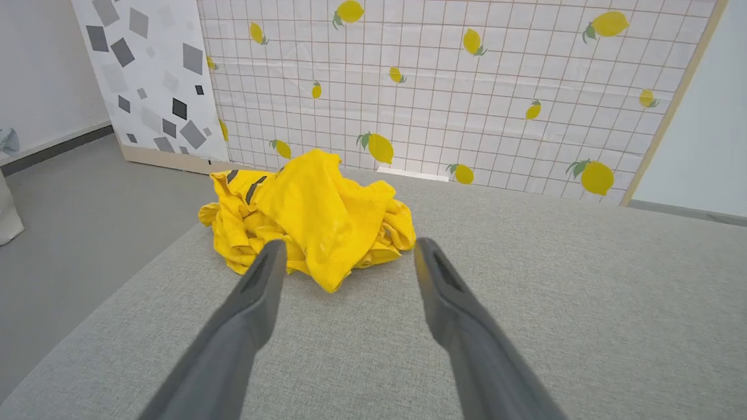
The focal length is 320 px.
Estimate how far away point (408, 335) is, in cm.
24.7
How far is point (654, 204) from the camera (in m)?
0.978
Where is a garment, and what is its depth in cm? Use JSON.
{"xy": [339, 220], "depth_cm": 27.0}
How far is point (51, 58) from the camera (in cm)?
136.7
